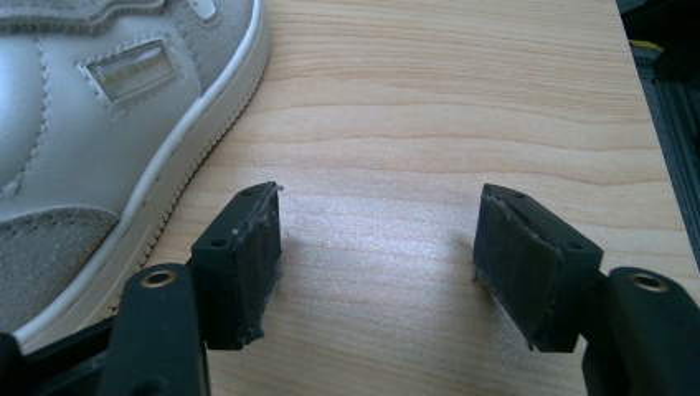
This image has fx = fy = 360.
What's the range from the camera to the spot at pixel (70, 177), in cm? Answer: Its depth is about 8.0 cm.
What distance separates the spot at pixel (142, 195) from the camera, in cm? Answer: 10.2 cm.
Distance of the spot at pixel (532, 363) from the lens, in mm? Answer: Estimated at 95 mm.
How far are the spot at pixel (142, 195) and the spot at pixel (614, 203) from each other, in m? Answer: Approximately 0.148 m.
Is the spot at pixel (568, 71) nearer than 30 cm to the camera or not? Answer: yes
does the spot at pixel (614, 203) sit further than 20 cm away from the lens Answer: no
